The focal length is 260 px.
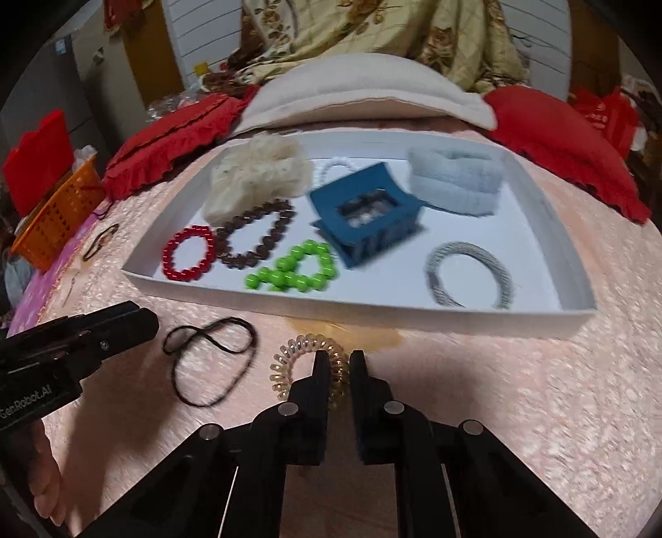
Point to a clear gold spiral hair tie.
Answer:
[308, 366]

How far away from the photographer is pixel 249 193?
0.193 metres

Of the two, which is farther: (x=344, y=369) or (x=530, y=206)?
(x=530, y=206)

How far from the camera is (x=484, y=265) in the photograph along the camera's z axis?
0.495ft

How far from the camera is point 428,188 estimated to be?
0.579 ft

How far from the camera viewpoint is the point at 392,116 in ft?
1.037

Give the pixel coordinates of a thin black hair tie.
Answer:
(209,360)

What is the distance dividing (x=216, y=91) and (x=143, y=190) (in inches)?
23.20

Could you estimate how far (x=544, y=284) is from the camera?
13.6 centimetres

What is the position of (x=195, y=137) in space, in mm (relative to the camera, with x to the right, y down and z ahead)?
(-206, -233, 288)

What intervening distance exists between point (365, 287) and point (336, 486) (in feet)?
0.366

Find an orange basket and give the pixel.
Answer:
(58,219)

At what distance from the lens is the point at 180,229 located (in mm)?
217

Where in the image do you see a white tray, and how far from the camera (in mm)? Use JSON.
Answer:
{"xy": [352, 317], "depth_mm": 129}

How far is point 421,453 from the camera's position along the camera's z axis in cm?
5.7

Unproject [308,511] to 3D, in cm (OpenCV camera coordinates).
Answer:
(-1.1, 10.1, 8.6)

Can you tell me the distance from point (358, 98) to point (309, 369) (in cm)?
34.1

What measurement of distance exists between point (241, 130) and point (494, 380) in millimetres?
429

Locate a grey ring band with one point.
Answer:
[470,275]

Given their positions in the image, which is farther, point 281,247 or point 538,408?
point 281,247

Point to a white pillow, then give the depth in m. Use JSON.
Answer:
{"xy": [364, 95], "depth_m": 0.269}

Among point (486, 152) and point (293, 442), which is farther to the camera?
point (486, 152)

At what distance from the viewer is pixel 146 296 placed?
0.175 m
